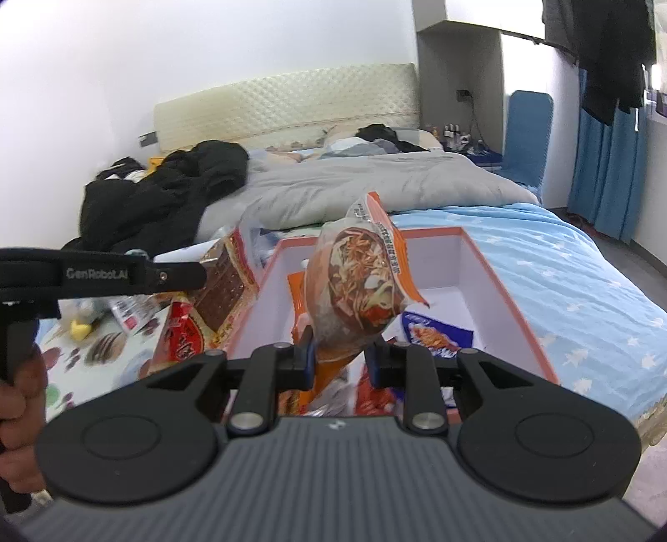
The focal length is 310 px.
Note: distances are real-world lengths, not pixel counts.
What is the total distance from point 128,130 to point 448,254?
2.398m

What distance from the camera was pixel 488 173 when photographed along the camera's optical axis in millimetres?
935

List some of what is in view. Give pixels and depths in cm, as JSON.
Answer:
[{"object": "blue packet", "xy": [434, 338], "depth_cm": 38.0}]

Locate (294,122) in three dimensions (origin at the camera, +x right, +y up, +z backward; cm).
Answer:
(-28.5, 87.9, -186.8)

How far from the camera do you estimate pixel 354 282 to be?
0.102m

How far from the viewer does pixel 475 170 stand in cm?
96.1

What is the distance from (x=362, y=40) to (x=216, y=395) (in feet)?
7.284

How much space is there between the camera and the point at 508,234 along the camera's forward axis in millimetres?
672

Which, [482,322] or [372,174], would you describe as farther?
[372,174]

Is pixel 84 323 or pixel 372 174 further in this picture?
pixel 372 174

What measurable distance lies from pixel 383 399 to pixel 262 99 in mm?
1963

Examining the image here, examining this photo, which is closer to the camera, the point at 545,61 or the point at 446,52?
the point at 545,61

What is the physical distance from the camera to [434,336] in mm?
385

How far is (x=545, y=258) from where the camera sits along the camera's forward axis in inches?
22.25

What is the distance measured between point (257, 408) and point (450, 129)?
89.55 inches

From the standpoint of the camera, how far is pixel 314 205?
827mm

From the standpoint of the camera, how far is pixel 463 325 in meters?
0.438

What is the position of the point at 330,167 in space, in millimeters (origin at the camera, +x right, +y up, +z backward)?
(-28, 315, -1057)
